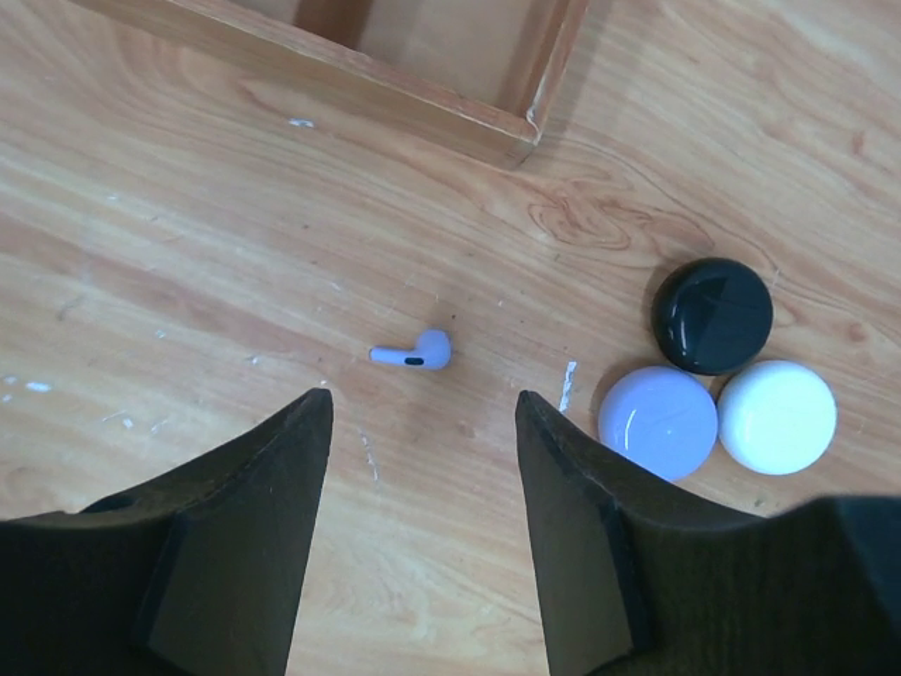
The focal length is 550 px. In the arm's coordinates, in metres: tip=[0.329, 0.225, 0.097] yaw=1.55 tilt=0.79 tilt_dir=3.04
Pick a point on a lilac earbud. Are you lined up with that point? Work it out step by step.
Lilac earbud: at (430, 355)
Where the gripper would land if it went straight down: (416, 368)
Error right in the image ≈ 0.006 m
Error up in the image ≈ 0.005 m
Image right, in the arm's axes = (cos(yaw), sin(yaw)) = (cos(1.55), sin(1.55)) = (0.021, 1.000)
Image up, in the arm's axes = (-sin(yaw), cos(yaw)) = (-1.000, 0.021)
Move = error right × image right + error up × image up = 0.006 × (0.021, 1.000) + 0.005 × (-1.000, 0.021) = (-0.005, 0.006) m
New position = tip + move = (0.329, 0.225) + (-0.005, 0.006) = (0.324, 0.231) m
Distance to move = √((-0.005)² + 0.006²) = 0.008 m
Lined up (within 0.02 m)? 0.008 < 0.02, so yes
